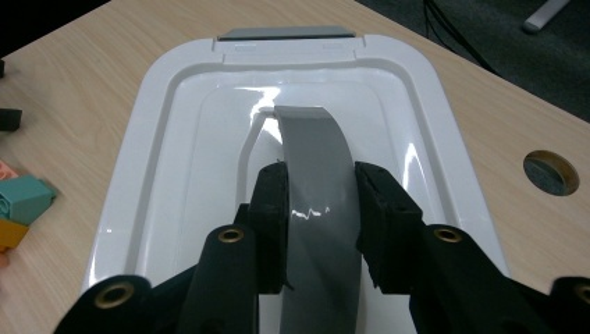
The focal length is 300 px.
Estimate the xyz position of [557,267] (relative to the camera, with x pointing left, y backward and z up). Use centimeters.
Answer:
(-21.7, -24.8, -8.4)

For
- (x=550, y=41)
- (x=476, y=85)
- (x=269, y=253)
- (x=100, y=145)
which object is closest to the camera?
(x=269, y=253)

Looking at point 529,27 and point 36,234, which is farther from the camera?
point 529,27

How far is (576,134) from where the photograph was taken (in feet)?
1.024

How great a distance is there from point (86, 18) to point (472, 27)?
147.6 centimetres

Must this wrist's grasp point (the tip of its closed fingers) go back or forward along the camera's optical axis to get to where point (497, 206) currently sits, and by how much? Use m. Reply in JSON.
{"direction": "forward", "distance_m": 0.162}

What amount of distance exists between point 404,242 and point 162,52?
1.249ft

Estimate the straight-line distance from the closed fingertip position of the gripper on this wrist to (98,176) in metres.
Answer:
0.265

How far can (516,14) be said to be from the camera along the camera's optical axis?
136.5cm

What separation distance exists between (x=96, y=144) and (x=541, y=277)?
0.422m

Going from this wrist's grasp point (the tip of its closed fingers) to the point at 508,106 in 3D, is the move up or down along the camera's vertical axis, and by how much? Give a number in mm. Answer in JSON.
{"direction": "up", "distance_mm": 73}

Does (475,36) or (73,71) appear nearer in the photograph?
(73,71)

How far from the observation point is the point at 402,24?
1.344 meters

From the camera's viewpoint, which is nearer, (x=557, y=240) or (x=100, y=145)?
(x=557, y=240)

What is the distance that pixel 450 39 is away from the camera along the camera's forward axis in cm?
129.7

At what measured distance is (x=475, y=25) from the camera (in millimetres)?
1335

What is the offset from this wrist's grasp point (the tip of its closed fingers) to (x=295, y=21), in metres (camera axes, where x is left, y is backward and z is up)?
(0.007, -0.280, 0.195)

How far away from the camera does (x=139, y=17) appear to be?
0.397 m

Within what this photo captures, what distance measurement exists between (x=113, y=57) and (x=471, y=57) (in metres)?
1.342

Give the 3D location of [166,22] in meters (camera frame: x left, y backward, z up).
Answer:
(0.167, -0.391, 0.187)

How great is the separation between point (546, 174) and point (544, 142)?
0.033 m

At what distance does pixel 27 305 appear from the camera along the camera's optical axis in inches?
9.31

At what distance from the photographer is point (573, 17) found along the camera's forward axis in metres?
1.356

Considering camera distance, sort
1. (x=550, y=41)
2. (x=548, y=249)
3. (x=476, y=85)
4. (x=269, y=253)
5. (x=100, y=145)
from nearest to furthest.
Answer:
(x=269, y=253) < (x=548, y=249) < (x=100, y=145) < (x=476, y=85) < (x=550, y=41)

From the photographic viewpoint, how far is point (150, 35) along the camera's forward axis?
0.380m

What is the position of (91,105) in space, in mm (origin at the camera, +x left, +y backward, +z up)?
(222, -328, 67)

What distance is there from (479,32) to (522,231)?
1376 mm
